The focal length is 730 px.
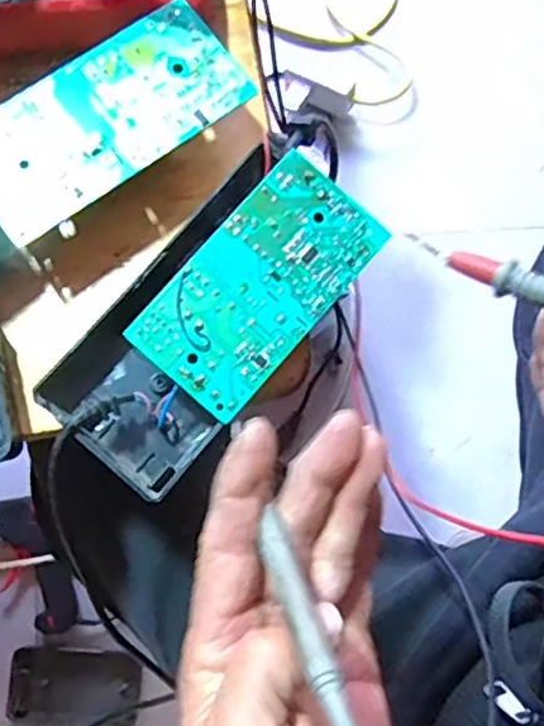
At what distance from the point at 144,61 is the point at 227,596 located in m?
0.274

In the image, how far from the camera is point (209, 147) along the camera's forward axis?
414mm

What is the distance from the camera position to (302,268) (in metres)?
0.362

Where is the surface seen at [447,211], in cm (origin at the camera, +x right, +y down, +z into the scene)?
(24.2, -20.9, 101.3)

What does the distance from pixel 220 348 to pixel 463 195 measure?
2.482 ft

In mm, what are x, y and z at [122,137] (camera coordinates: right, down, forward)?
(-77, -116, 374)

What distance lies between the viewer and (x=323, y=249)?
36.3 centimetres

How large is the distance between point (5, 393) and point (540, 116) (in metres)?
0.893

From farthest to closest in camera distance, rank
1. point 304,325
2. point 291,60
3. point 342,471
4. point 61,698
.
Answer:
1. point 291,60
2. point 61,698
3. point 304,325
4. point 342,471

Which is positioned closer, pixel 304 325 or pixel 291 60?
pixel 304 325

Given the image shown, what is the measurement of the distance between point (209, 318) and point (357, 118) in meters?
0.732

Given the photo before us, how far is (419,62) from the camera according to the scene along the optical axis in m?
1.001

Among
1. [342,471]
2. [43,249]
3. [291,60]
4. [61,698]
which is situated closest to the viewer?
[342,471]

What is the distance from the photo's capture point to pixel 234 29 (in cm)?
43.2

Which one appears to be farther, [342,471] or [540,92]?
[540,92]

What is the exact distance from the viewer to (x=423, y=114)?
1.010 metres

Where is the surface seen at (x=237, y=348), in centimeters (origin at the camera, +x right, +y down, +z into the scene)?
(-1.7, -0.7, 35.4)

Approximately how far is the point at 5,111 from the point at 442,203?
2.460ft

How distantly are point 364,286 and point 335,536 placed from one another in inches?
25.22

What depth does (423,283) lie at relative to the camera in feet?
3.034

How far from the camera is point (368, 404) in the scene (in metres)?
0.877

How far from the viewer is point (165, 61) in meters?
0.380

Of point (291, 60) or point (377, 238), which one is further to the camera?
point (291, 60)
